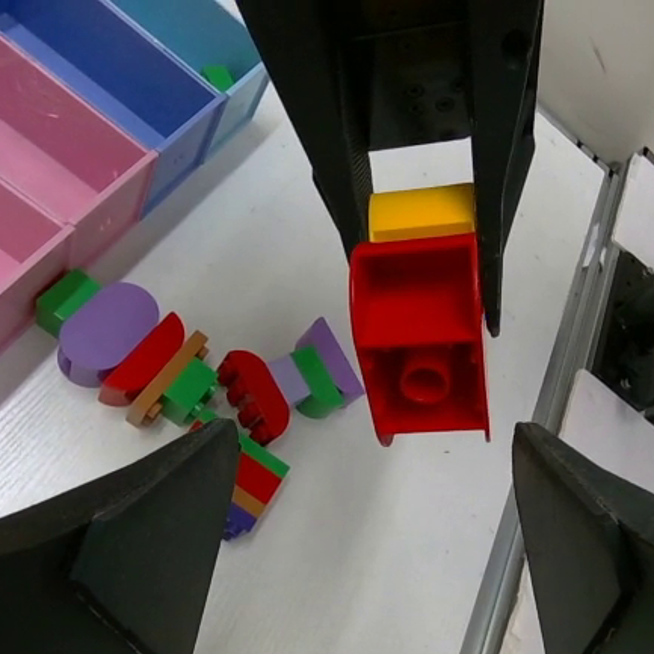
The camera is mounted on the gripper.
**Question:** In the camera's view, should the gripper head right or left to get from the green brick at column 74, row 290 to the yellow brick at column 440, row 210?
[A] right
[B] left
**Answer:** [A] right

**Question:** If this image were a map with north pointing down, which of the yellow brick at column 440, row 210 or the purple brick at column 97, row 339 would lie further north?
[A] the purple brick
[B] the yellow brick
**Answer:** [A] the purple brick

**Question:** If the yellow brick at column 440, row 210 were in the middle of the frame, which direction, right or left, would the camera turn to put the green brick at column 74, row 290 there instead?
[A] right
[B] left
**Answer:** [B] left

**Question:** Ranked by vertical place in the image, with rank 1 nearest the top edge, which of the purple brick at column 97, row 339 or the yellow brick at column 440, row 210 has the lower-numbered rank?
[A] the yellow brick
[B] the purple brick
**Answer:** [A] the yellow brick

